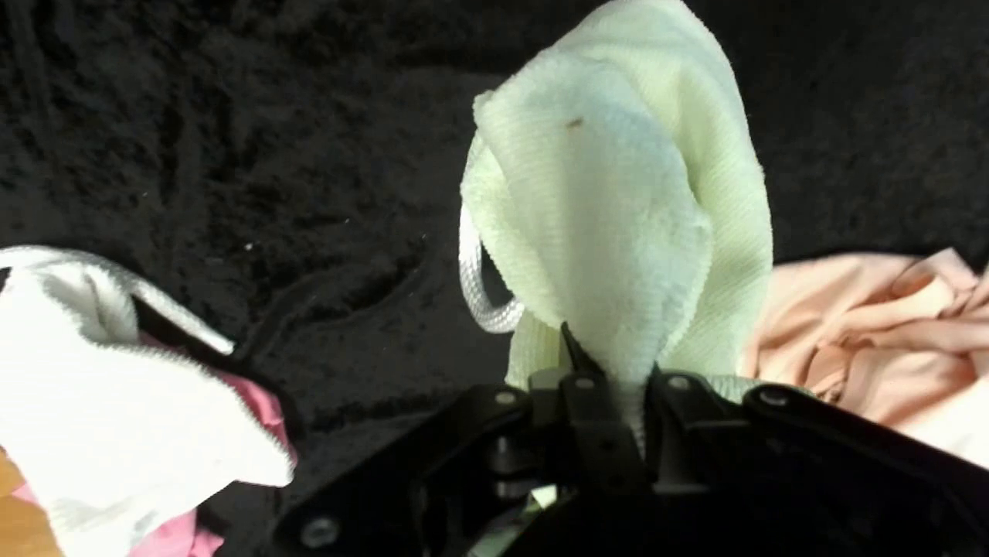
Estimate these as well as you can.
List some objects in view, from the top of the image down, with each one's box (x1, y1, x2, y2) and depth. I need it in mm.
white cloth: [461, 0, 772, 419]; 146 mm
white cloth: [0, 246, 294, 557]; 416 mm
pink cloth: [739, 250, 989, 468]; 334 mm

